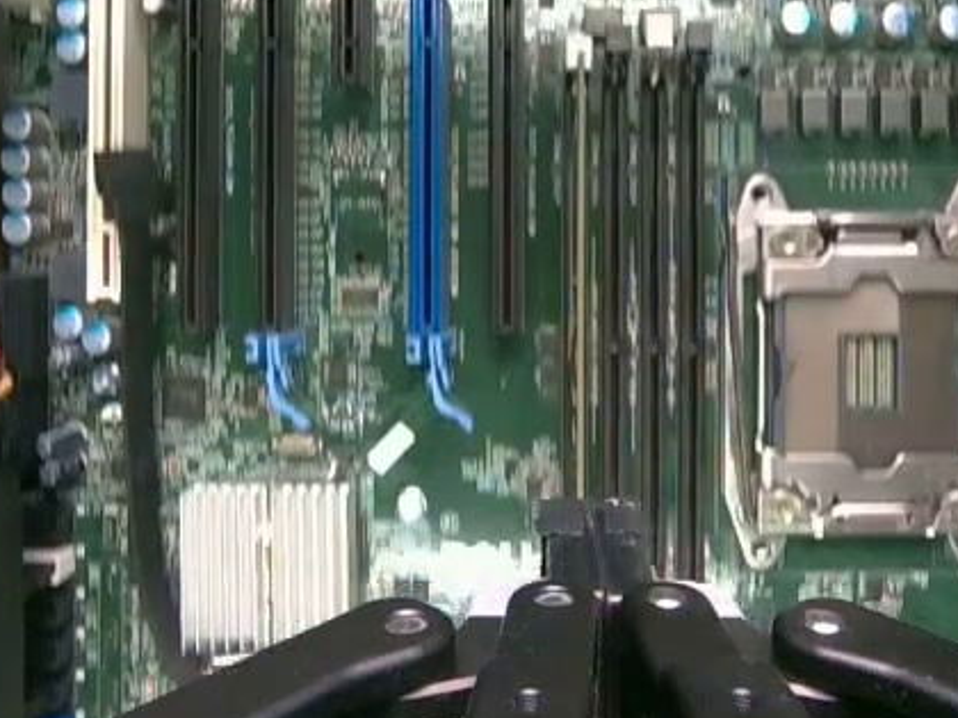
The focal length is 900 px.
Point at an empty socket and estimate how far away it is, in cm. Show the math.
Position in the image: (872, 368)
Edges: (873, 212), (881, 533)
Span in pixels = √((881 − 873)² + (533 − 212)²) = 321 px
Actual span ≈ 8.4 cm
Distance from the camera = focal length × actual span ÷ span in pixels = 900 × 8.4 ÷ 321 = 23.6 cm
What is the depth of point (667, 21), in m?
0.22
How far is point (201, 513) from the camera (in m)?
0.23
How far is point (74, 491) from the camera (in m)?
0.24
